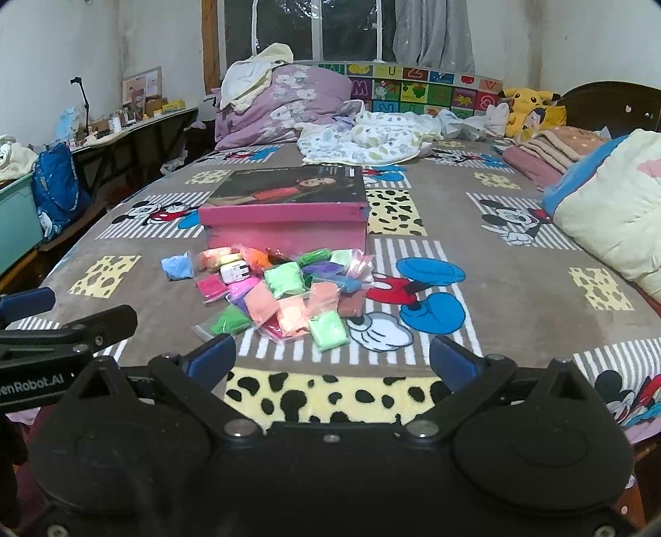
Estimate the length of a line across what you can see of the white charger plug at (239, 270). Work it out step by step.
Actual span: about 4.7 cm
Endpoints: (221, 276), (249, 267)
Span in the image = sqrt((249 - 221)^2 + (276 - 267)^2) = 29 px
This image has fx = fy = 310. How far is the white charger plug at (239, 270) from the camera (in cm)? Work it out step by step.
Depth = focal length * actual span / span in the image = 310 * 4.7 / 29 = 50.2 cm
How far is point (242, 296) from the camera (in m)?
0.437
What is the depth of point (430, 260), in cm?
53.3
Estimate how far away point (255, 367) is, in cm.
35.4
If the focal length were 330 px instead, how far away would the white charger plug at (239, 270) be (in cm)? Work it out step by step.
Depth = focal length * actual span / span in the image = 330 * 4.7 / 29 = 53.5 cm
